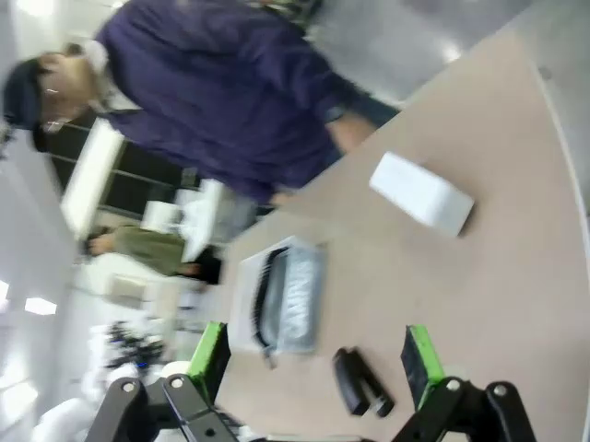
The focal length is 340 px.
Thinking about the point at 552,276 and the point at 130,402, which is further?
the point at 552,276

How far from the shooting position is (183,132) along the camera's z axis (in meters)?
0.726

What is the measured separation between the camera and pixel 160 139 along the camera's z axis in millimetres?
751

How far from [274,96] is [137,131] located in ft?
1.152

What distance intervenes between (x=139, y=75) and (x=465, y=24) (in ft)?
5.484

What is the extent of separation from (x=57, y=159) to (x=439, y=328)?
4.517 m

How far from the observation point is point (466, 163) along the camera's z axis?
1.266 ft

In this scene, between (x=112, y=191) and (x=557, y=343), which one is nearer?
(x=557, y=343)

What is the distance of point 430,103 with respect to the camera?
0.470 meters

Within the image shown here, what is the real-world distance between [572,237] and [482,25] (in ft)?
5.378

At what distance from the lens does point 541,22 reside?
0.831 ft

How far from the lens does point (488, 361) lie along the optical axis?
11.66 inches

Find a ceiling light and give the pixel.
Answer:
(37, 307)

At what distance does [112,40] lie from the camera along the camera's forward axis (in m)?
0.559

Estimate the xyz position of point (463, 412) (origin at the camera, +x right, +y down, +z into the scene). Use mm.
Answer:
(52, 54, 82)

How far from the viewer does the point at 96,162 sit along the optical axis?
11.802 ft

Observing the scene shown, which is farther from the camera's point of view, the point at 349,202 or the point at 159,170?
the point at 159,170

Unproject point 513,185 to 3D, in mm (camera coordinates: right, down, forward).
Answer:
(243, -50, 307)
